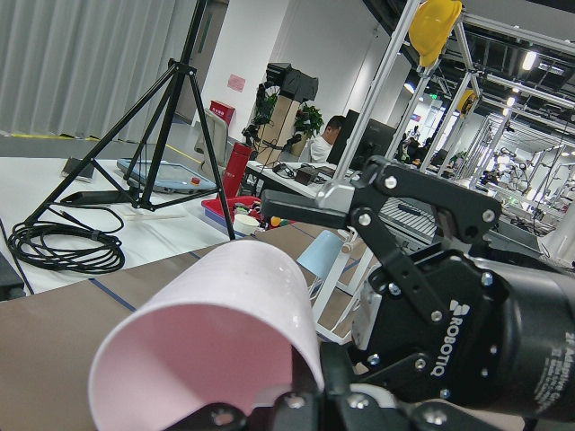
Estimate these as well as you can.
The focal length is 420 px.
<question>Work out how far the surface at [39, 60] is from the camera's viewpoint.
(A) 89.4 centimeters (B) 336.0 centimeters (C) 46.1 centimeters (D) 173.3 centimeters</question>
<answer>(B) 336.0 centimeters</answer>
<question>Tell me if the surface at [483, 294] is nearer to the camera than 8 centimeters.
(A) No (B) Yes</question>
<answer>(A) No</answer>
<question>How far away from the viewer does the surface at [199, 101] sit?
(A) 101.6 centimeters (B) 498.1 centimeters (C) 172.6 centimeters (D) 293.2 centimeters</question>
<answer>(A) 101.6 centimeters</answer>
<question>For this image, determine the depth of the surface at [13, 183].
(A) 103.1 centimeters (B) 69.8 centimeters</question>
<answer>(A) 103.1 centimeters</answer>
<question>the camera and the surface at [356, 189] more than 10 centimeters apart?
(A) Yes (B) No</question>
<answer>(A) Yes</answer>
